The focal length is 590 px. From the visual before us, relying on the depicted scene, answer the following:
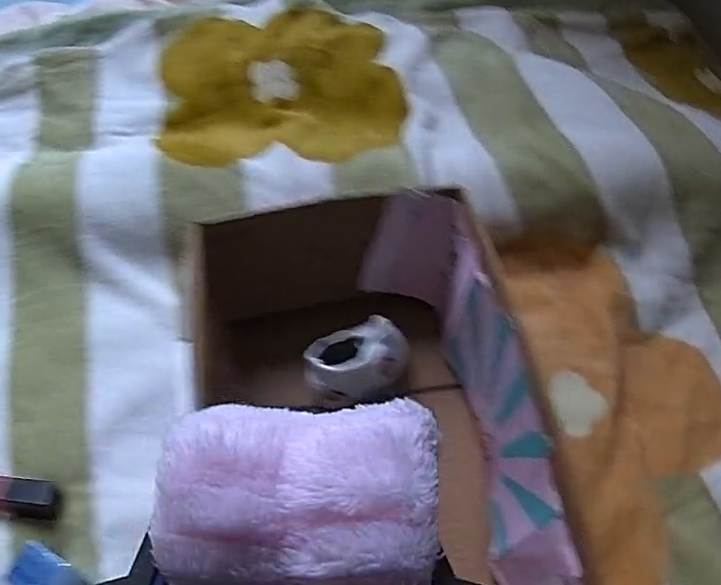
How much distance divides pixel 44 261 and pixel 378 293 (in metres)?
0.278

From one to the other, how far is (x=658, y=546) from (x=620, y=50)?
23.36 inches

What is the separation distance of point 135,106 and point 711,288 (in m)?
0.564

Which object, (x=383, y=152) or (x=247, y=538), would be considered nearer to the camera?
(x=247, y=538)

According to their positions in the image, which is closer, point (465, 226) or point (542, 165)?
point (465, 226)

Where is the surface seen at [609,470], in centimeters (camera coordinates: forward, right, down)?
(34.8, 16.8, 11.0)

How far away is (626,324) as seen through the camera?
416 millimetres

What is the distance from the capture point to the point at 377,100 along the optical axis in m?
0.521

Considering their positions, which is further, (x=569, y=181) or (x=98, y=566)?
(x=569, y=181)

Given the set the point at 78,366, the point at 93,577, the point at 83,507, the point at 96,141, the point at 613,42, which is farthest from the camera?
the point at 613,42

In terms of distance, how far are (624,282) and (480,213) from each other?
0.414ft

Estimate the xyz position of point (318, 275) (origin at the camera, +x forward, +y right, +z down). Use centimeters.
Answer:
(40.2, -2.9, -1.2)

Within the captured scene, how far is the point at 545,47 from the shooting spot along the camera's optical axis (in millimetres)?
625

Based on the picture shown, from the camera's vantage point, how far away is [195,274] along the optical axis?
325 millimetres

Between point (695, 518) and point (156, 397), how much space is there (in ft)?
1.262

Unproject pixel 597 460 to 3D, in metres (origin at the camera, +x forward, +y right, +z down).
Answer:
(0.351, 0.159, 0.104)

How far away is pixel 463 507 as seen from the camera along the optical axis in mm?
340

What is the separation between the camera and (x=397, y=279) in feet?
1.363

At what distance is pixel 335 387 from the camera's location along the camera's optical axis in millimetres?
358

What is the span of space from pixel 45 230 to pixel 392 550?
461mm

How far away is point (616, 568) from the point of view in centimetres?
30.5

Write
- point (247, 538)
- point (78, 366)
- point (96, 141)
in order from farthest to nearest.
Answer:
point (96, 141) → point (78, 366) → point (247, 538)

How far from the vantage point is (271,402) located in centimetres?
38.2
